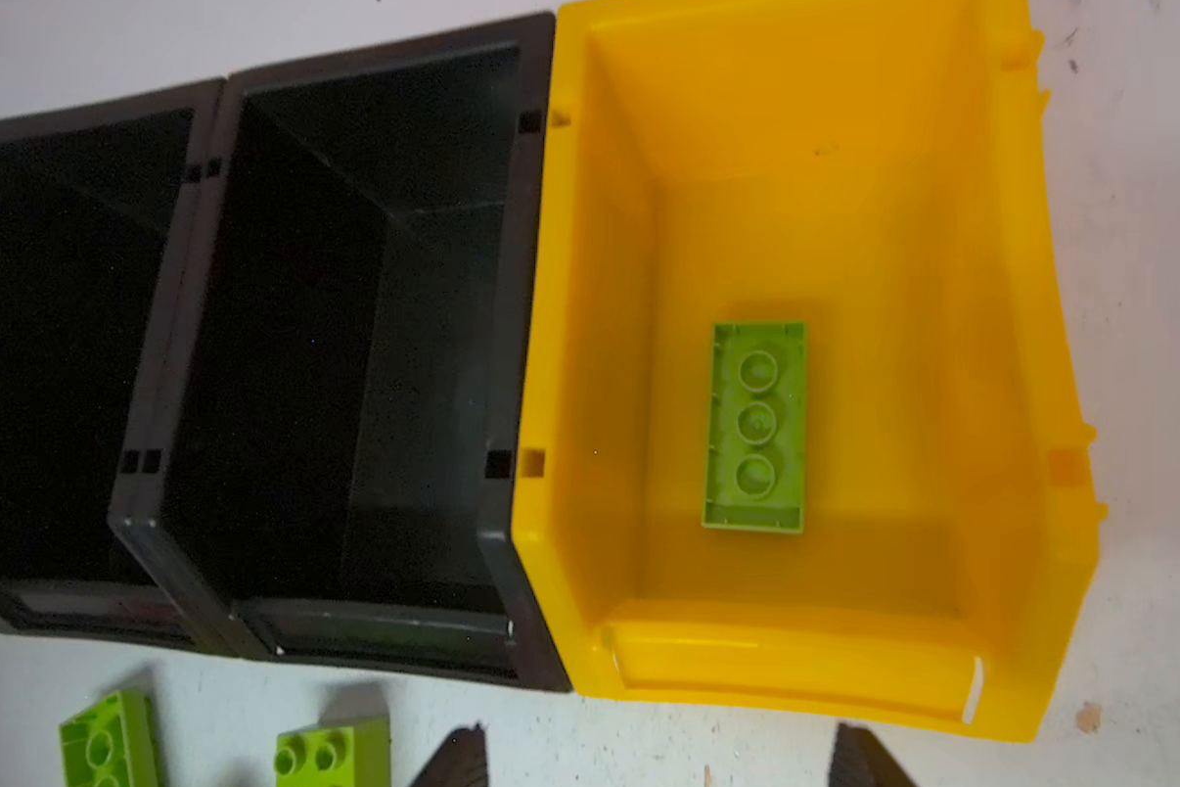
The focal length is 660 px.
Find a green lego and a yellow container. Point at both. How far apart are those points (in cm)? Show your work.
Green lego: pixel (755, 424), depth: about 21.3 cm
Yellow container: pixel (794, 146), depth: about 22.2 cm
Offset in the image plane: about 8.9 cm
Depth offset = 22.2 - 21.3 = 0.9 cm
Straight-line distance = sqrt(offset in the image plane^2 + depth offset^2) = sqrt(8.9^2 + 0.9^2) = 8.9 cm
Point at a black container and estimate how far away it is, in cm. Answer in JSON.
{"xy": [311, 497], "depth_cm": 24.1}
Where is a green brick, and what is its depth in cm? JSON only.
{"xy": [110, 763], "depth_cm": 25.5}
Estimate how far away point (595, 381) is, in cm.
18.2
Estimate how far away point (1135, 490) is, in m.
0.19
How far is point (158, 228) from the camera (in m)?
0.31
